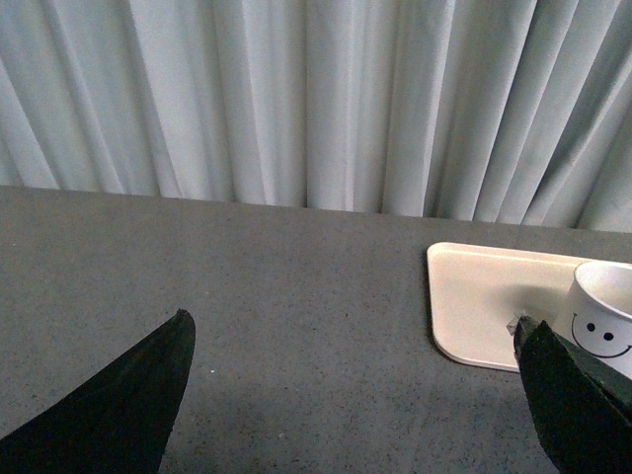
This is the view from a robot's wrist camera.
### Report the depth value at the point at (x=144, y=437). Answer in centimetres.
7.8 centimeters

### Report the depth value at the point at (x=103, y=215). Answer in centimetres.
66.1 centimeters

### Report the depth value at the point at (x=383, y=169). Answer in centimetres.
66.6 centimeters

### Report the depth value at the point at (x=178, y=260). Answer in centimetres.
54.5 centimeters

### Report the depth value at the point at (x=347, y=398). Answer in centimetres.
35.3 centimeters

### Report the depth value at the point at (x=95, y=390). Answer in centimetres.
7.1 centimeters

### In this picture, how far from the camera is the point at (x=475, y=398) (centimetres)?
35.5 centimeters

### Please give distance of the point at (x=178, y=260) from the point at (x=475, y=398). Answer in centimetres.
40.2 centimeters

